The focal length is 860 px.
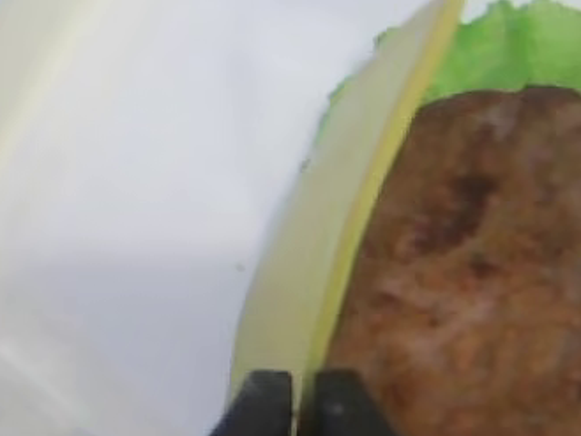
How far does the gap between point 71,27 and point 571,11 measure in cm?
15.0

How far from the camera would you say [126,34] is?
0.860ft

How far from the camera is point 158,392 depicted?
0.799 ft

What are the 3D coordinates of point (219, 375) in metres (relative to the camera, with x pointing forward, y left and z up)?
(0.237, 0.020, -0.044)

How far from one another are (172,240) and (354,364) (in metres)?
0.086

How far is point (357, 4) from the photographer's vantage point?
235 mm

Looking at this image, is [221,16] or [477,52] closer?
[477,52]

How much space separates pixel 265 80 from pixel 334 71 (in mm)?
20

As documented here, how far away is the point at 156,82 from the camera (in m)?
0.256

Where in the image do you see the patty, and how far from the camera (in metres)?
(532, 313), 0.168 metres

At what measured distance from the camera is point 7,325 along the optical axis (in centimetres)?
26.6

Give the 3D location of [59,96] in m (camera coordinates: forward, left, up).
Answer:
(0.269, 0.071, 0.037)

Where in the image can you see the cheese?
(345, 216)

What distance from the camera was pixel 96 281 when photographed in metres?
0.256

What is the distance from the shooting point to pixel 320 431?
3.90 inches

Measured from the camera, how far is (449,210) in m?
0.177

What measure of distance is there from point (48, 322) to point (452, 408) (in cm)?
13.8

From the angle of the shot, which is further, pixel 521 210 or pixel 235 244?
pixel 235 244

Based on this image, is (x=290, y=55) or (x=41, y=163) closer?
(x=290, y=55)
